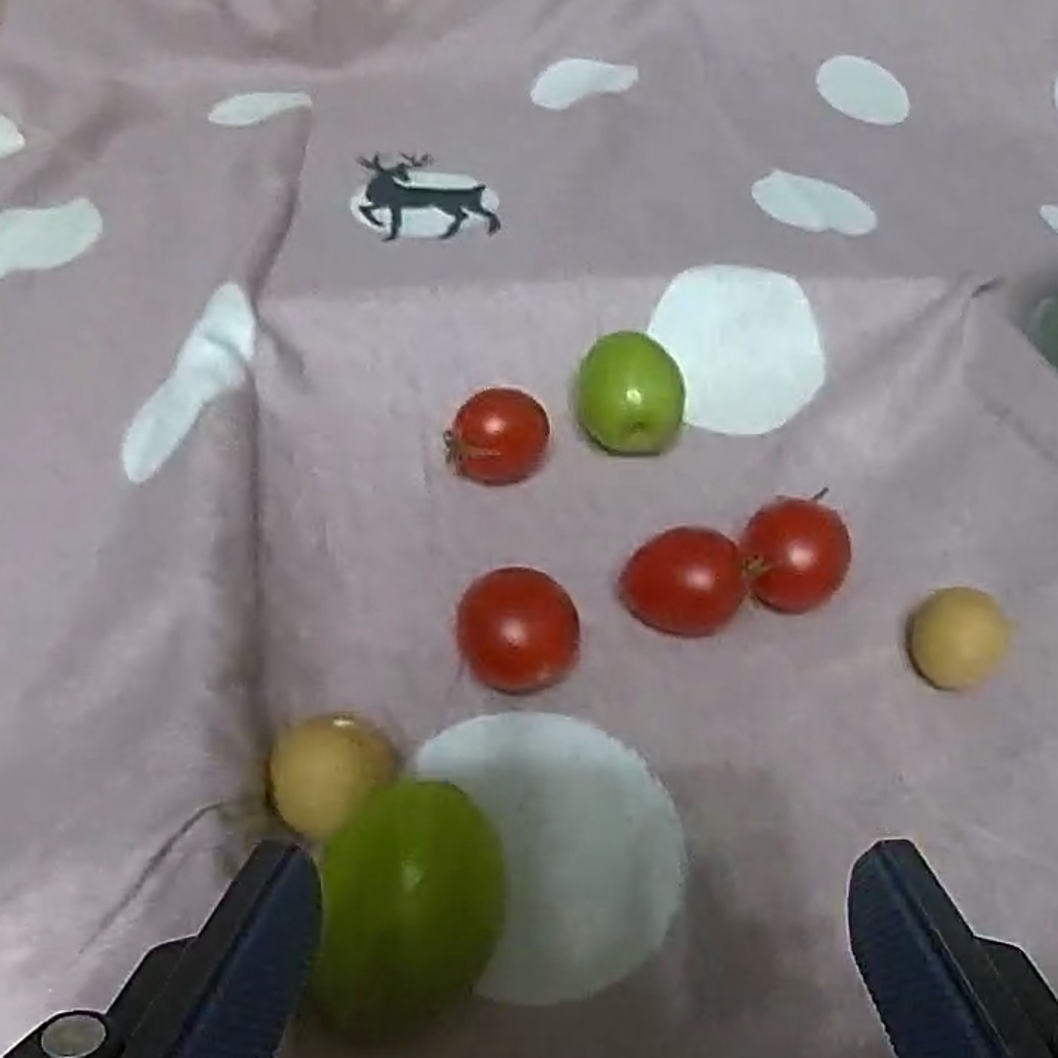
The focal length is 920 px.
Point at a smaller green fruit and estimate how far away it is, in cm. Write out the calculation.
Pixel: (632, 390)
Edge pixels: (574, 394), (685, 394)
Apparent size = 685 - 574 = 111 px
True size: about 3.4 cm
Depth = focal length * true size / apparent size = 920 * 3.4 / 111 = 28.2 cm
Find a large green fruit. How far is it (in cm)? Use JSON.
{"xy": [409, 902], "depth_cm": 14.7}
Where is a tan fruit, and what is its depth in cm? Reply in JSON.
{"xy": [335, 767], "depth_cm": 17.5}
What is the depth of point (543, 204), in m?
0.393
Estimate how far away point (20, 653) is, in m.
0.207
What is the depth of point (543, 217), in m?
0.383
